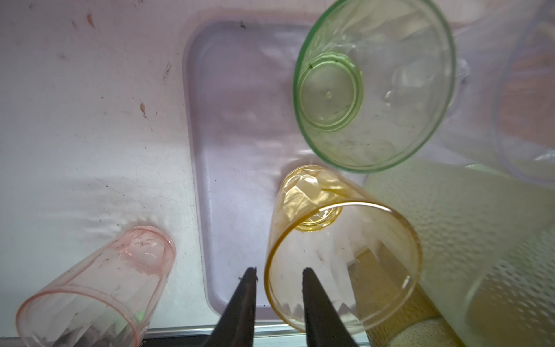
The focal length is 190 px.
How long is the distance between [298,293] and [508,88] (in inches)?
9.01

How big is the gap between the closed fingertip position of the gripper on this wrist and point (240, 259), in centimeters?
12.0

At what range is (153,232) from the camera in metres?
0.18

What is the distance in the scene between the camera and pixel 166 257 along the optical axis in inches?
7.01

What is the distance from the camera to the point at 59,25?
138 millimetres

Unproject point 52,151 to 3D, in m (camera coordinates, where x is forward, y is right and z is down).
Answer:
(0.164, -0.192, -0.016)

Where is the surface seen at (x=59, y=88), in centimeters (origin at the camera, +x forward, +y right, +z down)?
(15.0, -17.0, -6.0)

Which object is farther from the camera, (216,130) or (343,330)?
(216,130)

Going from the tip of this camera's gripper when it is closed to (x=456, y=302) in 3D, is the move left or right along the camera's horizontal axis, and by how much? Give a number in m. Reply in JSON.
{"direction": "right", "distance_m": 0.079}

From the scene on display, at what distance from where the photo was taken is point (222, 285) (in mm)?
211

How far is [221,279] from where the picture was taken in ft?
0.68

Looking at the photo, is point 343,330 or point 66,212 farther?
point 66,212

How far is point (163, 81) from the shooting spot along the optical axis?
0.15 m

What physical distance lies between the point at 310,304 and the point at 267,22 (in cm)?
16.6

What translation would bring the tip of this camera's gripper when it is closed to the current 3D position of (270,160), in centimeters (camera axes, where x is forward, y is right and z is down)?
(7.8, -0.6, -5.9)

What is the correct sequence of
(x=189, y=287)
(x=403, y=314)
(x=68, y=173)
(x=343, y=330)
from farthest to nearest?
(x=189, y=287) > (x=68, y=173) > (x=403, y=314) > (x=343, y=330)

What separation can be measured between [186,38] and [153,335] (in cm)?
30.2

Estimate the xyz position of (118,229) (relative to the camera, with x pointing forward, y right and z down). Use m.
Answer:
(0.189, -0.155, 0.053)

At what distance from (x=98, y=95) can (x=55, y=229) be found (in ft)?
0.44

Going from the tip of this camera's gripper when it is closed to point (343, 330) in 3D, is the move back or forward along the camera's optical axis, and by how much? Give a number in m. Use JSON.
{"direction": "back", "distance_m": 0.035}

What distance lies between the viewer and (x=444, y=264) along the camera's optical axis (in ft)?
0.30

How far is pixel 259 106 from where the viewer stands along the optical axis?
159 millimetres

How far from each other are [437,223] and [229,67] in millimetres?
165

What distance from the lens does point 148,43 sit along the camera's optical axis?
5.66 inches

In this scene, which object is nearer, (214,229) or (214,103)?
(214,103)

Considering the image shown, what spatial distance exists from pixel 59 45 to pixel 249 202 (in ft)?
0.59

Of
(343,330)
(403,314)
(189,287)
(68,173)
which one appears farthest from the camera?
(189,287)
